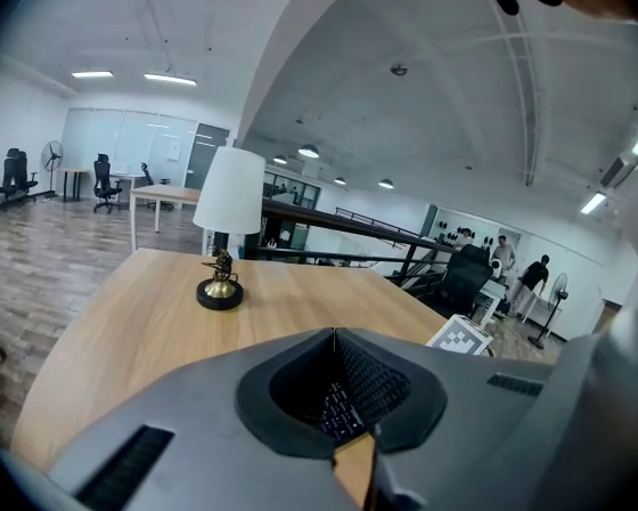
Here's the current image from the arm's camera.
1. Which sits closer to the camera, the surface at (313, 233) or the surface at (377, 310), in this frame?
surface at (377, 310)
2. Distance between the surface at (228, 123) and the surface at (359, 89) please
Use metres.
3.23
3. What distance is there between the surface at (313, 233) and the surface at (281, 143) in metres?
4.27
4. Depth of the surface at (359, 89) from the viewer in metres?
2.32
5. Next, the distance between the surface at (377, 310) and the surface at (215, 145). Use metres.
5.07
